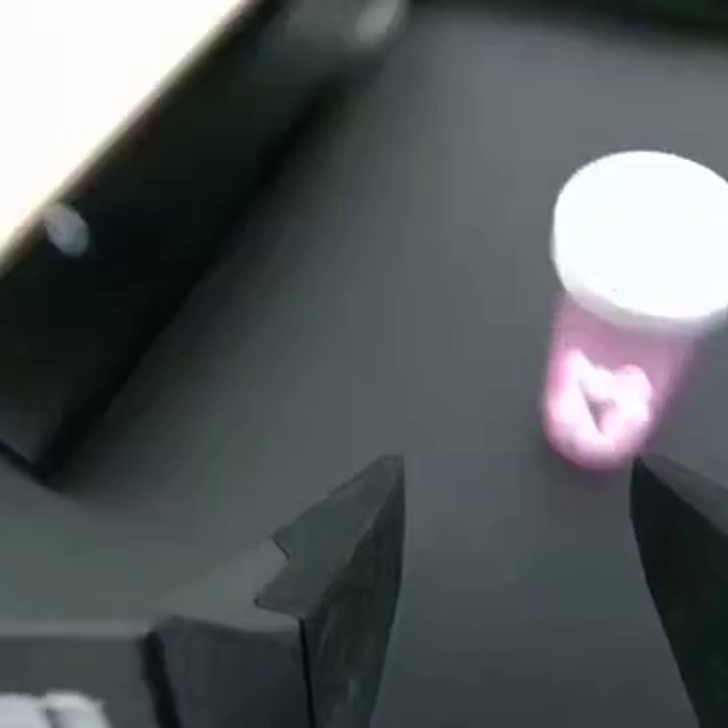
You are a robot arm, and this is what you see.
(1) Work out where to send the fingers, relative to themselves, to reach the white ribbed cap. Give it in cm. Round it.
Solution: Go 2 cm to the right, 4 cm up and 1 cm back.
